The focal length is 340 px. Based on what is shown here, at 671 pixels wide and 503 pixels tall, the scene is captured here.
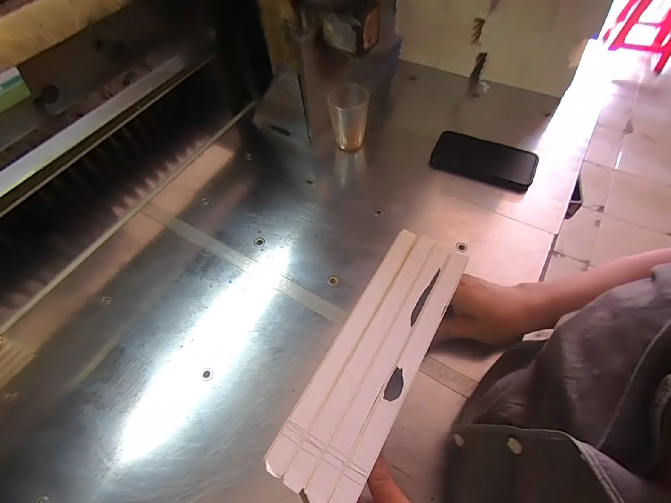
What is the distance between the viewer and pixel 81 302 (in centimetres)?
49.2

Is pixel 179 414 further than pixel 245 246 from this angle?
No

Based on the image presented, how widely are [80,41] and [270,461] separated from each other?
455 millimetres

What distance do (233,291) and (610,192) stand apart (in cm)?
156.6

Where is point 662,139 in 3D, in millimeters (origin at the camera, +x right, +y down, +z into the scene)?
(1358, -466, 1415)

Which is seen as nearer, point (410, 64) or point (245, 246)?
point (245, 246)

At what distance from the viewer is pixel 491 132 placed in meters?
0.713

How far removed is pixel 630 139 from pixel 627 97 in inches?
8.27

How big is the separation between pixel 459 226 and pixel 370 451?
372 mm

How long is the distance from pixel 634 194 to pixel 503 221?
1261mm

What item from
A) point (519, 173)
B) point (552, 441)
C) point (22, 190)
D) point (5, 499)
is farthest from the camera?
point (519, 173)

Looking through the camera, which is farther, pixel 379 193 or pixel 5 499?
pixel 379 193

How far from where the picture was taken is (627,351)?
0.688ft

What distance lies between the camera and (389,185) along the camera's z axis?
0.564 meters

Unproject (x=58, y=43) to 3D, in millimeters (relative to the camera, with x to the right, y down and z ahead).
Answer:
(-278, -209, 342)

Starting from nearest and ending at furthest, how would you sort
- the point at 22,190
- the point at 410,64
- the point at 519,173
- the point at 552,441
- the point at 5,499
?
the point at 552,441, the point at 5,499, the point at 22,190, the point at 519,173, the point at 410,64

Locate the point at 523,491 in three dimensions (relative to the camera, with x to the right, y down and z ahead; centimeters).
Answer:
(13.0, 16.7, 23.6)

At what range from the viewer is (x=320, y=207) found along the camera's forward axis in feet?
1.808

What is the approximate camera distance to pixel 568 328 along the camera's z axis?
269mm

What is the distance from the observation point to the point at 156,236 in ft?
1.772

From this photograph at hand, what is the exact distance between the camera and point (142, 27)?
0.438 m

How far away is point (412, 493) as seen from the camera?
35.0 cm

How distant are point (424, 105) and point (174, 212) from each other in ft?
1.847
